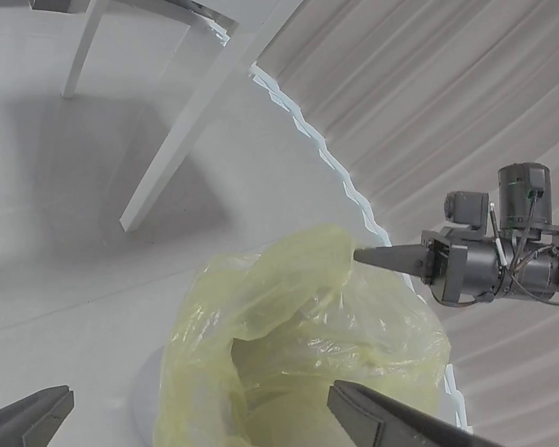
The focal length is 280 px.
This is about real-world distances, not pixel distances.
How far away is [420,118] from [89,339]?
1.497 metres

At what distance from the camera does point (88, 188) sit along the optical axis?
0.402 meters

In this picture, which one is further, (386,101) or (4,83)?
(386,101)

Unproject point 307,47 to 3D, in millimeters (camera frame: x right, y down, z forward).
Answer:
(199, -965, 1456)

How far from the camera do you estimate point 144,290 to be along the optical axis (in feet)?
1.259

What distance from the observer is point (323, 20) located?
4.537 ft

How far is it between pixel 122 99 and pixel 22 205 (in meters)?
0.423

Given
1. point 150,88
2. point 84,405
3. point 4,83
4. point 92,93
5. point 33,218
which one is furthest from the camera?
point 150,88

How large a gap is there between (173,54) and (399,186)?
45.87 inches

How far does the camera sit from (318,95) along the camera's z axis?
146.9 centimetres

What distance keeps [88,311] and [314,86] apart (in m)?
1.547

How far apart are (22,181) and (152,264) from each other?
0.261m

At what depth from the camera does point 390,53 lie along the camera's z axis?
1.263 meters

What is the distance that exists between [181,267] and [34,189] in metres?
0.286

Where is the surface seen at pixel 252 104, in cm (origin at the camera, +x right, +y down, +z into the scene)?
(-9.8, -53.4, 121.7)

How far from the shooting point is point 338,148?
1458 mm

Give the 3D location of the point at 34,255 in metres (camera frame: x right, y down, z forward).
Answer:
(-0.329, 0.038, 0.279)

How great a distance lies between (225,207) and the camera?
2.109 feet

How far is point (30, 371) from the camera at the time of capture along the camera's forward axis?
20.7cm

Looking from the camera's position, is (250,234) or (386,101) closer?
(250,234)

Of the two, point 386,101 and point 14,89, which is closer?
point 14,89

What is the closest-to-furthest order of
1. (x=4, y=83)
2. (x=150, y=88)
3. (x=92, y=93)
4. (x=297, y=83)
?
(x=4, y=83) → (x=92, y=93) → (x=150, y=88) → (x=297, y=83)

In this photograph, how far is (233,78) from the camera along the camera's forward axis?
279 millimetres
